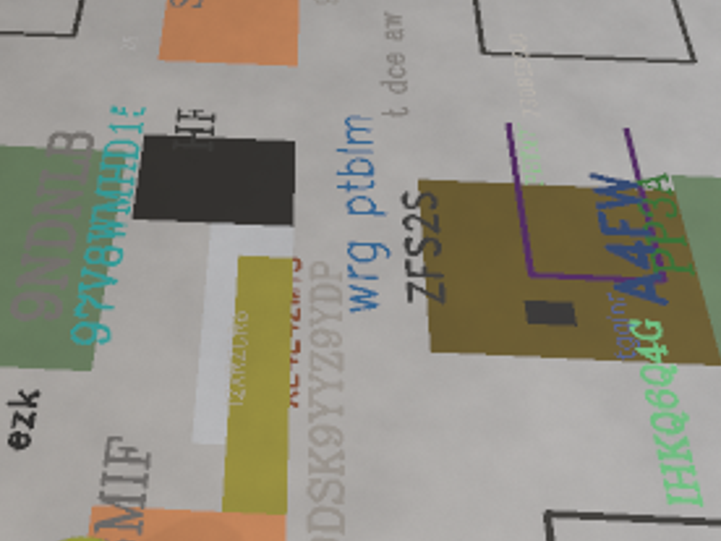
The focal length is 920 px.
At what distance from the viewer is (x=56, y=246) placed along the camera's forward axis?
0.457m

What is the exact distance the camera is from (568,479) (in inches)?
16.00

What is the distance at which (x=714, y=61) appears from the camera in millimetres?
608

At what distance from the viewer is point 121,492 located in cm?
37.4

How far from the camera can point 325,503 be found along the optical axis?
1.258ft

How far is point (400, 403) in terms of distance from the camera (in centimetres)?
42.1

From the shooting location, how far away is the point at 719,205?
0.528m

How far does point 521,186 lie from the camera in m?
0.521
